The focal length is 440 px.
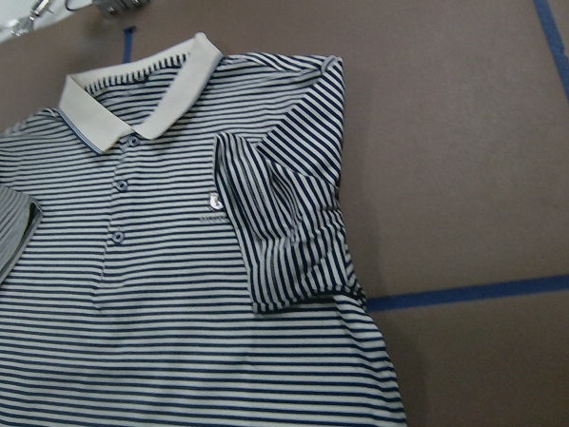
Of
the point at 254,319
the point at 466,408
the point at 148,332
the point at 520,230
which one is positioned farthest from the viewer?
the point at 148,332

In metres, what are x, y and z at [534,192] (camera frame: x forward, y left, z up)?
(0.308, -0.175, 0.015)

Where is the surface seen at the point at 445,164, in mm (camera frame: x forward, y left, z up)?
(335, -122, 38)

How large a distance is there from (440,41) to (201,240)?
0.264 m

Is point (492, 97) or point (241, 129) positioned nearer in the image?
point (492, 97)

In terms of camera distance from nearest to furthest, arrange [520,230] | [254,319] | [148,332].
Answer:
1. [520,230]
2. [254,319]
3. [148,332]

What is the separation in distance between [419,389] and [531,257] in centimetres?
11.5

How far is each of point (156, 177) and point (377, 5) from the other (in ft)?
0.854

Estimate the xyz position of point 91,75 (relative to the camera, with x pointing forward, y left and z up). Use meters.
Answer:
(0.475, 0.209, 0.150)

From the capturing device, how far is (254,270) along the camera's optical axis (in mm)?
326

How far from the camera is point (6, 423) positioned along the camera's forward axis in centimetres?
36.6

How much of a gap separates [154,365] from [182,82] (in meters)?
0.264

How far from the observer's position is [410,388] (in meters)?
0.288

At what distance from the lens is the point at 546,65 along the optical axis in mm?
339

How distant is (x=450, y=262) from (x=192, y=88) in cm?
28.1

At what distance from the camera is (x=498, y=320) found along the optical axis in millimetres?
287

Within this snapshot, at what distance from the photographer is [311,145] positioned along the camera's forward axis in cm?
35.9

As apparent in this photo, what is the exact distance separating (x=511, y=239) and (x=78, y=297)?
1.159 feet

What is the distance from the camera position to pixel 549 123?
323mm

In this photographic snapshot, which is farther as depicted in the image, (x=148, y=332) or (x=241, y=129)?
(x=241, y=129)

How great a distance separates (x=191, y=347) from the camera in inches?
13.39

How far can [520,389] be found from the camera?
269mm
